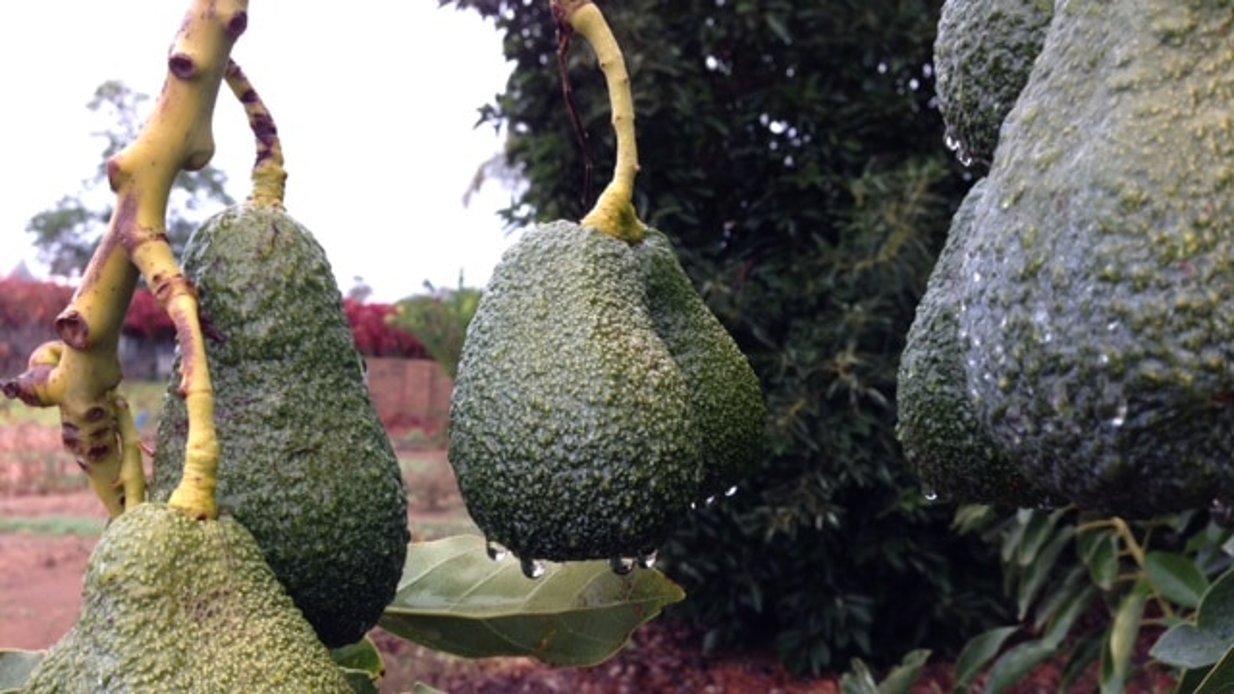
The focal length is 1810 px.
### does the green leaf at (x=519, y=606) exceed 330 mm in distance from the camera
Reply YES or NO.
YES.

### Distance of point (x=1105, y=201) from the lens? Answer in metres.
About 0.360 m.

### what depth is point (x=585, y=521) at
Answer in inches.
About 18.5 in.

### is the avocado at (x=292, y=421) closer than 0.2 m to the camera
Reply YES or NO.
NO.

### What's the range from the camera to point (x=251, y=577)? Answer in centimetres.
About 42.8 cm.

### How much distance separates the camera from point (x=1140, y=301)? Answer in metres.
About 0.360 m.

